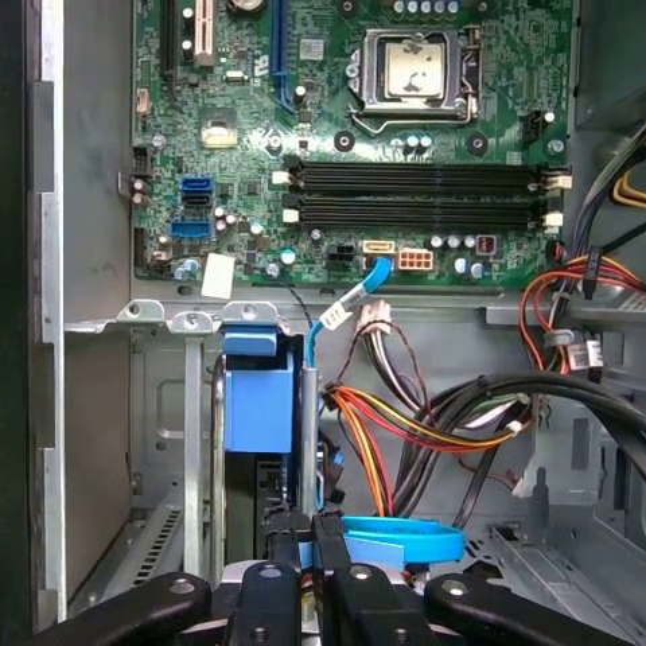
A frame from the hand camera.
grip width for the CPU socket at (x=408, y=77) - 50mm
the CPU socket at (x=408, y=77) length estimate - 74mm
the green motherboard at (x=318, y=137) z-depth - 304mm
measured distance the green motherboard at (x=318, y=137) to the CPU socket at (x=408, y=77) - 59mm
